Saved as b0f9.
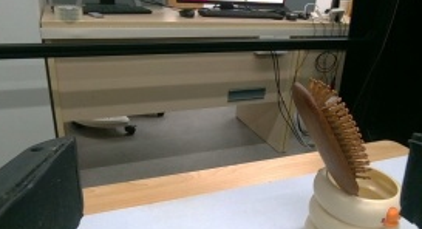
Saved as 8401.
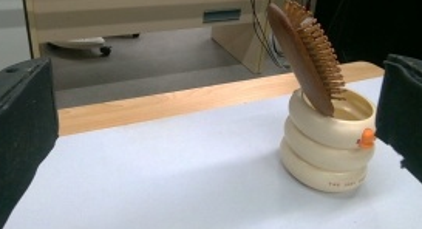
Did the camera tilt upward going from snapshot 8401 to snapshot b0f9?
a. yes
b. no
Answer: a
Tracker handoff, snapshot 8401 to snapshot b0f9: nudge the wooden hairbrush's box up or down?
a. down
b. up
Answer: a
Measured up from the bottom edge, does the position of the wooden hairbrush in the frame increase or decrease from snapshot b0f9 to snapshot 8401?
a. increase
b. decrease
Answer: a
